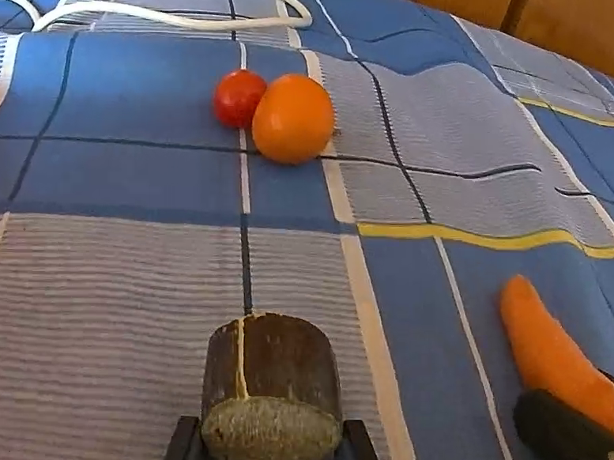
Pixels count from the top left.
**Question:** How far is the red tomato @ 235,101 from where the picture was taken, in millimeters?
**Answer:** 208 millimeters

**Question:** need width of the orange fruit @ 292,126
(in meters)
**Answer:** 0.033 meters

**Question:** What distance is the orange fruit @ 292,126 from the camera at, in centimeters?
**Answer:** 18.8 centimeters

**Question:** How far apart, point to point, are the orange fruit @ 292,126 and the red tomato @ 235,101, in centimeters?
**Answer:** 3.8 centimeters

